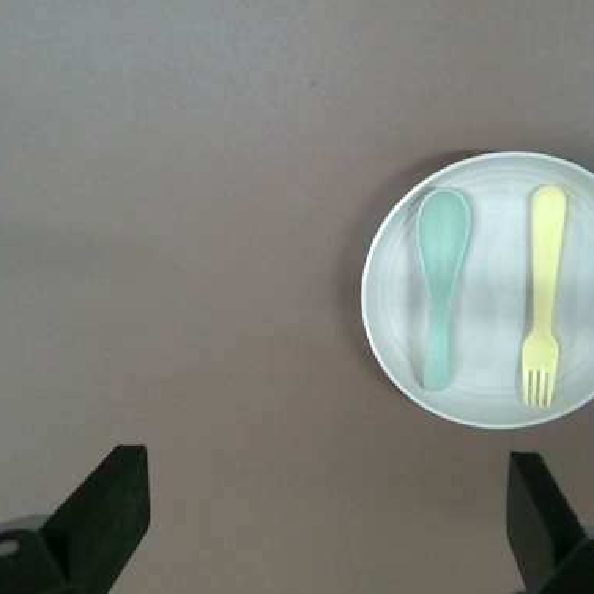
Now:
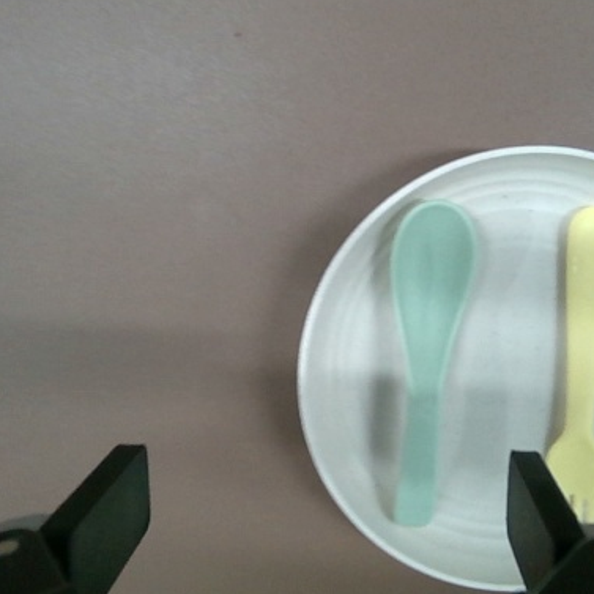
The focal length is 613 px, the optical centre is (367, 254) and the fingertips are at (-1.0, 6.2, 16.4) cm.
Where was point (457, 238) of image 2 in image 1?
[459, 212]
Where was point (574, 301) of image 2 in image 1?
[537, 248]
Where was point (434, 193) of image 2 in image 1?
[443, 181]
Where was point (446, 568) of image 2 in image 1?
[459, 415]
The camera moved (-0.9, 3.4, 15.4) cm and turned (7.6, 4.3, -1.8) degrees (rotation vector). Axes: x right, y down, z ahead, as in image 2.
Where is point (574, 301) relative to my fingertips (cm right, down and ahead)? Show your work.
In image 1: (537, 248)
Lens distortion: small
Corrected for the turn = (537, 248) rotated by (-7.6, -4.3, 1.8) degrees = (488, 334)
Parallax in x = 488 − 574 = -86 px
Pixels from centre = 488 − 367 = 121 px
Depth = (focal length × move right − pixels from centre × move ahead) / parallax = (613 × (-0.9) − 121 × 15.4) / (-86) = (-551.7 − 1863.4) / (-86) = -2415.1 / (-86) = 28.1 cm
Right of the camera = (x − centre x) × depth / focal length = (574 − 367) × 28.1 / 613 = 9.5 cm
Down from the camera = (y − centre y) × depth / focal length = (301 − 254) × 28.1 / 613 = 2.2 cm
Offset = (right, down, depth) − fingertips = (9.5, 2.2, 28.1) − (-1.0, 6.2, 16.4) = (10.5, -4.0, 11.7) cm
Would the fingertips close on that exact spot? no
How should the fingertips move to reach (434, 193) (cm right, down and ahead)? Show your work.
In image 1: (443, 181)
Lens distortion: small
Corrected for the turn = (443, 181) rotated by (-7.6, -4.3, 1.8) degrees = (397, 265)
Parallax in y = 265 − 193 = 72 px
Pixels from centre = 265 − 254 = 11 px
Depth = (focal length × move down − pixels from centre × move ahead) / parallax = (613 × 3.4 − 11 × 15.4) / 72 = (2084.2 − 169.4) / 72 = 1914.8 / 72 = 26.6 cm
Right of the camera = (x − centre x) × depth / focal length = (434 − 367) × 26.6 / 613 = 2.9 cm
Down from the camera = (y − centre y) × depth / focal length = (193 − 254) × 26.6 / 613 = -2.6 cm
Offset = (right, down, depth) − fingertips = (2.9, -2.6, 26.6) − (-1.0, 6.2, 16.4) = (3.9, -8.8, 10.2) cm
Would the fingertips close on that exact spot? no
